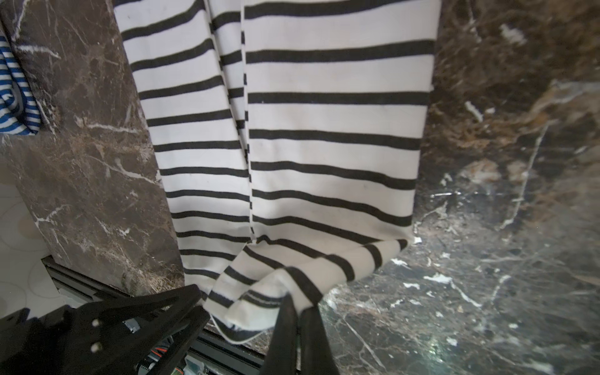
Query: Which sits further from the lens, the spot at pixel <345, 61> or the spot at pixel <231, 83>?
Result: The spot at pixel <231, 83>, by depth.
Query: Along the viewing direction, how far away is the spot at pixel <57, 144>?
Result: The spot at pixel <57, 144> sits about 10.2 inches away.
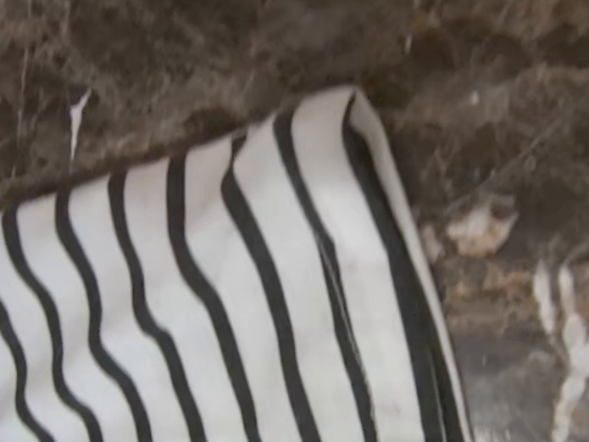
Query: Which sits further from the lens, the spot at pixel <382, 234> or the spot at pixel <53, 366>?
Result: The spot at pixel <53, 366>, by depth.
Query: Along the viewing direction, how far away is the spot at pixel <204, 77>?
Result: The spot at pixel <204, 77> sits about 5.8 inches away.
